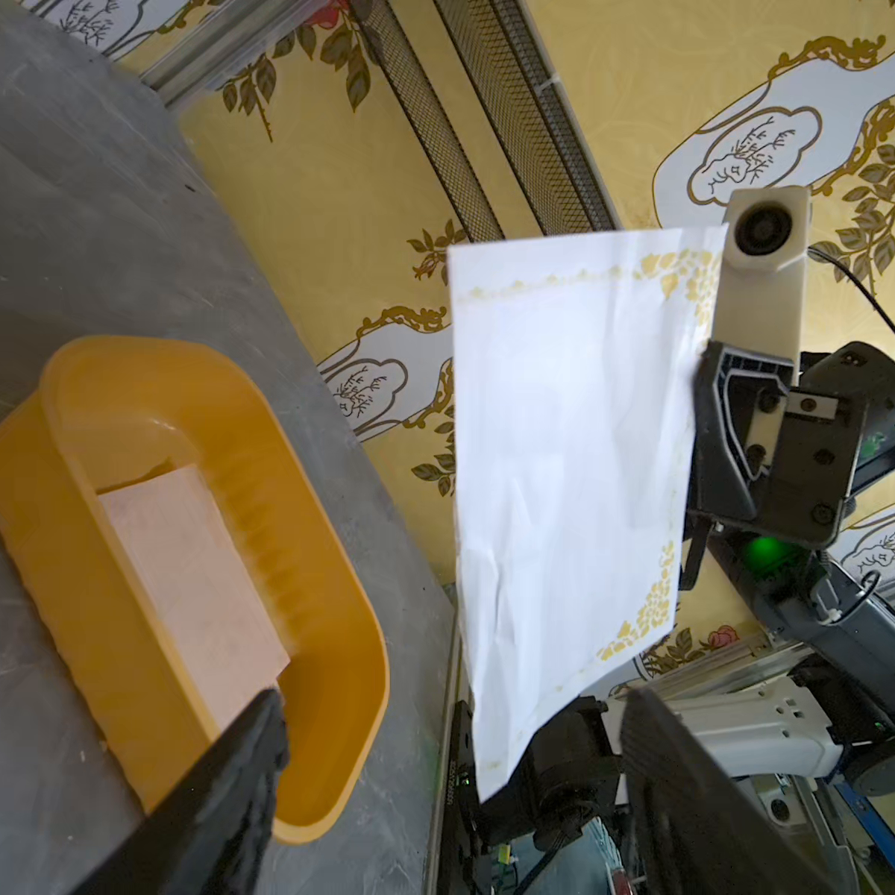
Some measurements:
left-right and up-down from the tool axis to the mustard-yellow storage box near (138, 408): Left: 19.0 cm, down: 3.7 cm
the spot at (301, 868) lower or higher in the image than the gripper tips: Lower
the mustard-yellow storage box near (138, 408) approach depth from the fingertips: 21.8 cm
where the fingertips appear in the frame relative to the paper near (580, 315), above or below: Below
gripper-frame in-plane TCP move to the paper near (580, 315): Right: 3.4 cm, up: 5.6 cm
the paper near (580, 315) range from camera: 12.8 cm
